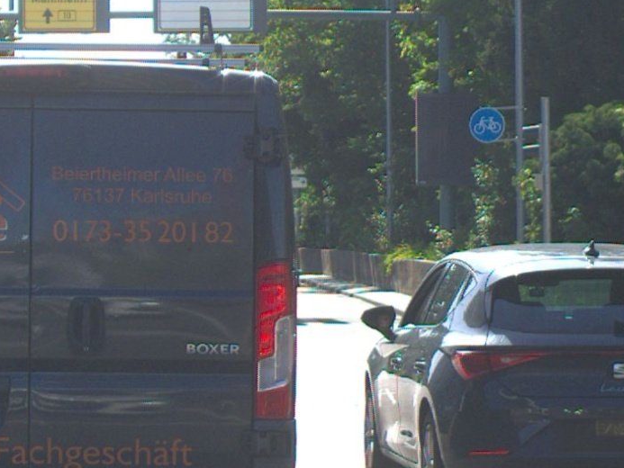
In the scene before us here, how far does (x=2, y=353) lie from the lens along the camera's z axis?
11234 mm

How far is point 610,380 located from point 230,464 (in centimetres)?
386

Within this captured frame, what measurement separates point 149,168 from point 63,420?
973mm

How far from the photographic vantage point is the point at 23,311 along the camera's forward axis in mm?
11233

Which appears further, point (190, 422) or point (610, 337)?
point (610, 337)

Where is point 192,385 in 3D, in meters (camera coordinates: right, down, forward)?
(-0.44, 0.55, 11.36)

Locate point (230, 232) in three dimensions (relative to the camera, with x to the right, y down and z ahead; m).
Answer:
(-0.30, 0.00, 11.38)

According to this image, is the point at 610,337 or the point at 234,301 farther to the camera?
the point at 610,337

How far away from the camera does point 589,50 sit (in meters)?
53.7

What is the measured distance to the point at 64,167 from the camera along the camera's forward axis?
11265 millimetres

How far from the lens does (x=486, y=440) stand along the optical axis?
15.0 metres

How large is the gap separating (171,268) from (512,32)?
46001 mm

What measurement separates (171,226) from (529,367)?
3.93 metres

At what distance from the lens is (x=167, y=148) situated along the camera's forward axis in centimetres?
1135

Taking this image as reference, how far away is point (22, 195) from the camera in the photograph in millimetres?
11257

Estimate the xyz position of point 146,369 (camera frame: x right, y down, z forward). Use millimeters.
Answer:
(-608, 495, 11312)

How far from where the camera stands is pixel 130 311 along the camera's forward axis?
36.8 feet

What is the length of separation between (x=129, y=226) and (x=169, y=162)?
0.92 feet

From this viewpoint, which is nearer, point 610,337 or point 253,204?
point 253,204

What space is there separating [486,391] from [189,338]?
391 cm

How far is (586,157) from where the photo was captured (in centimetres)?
4915
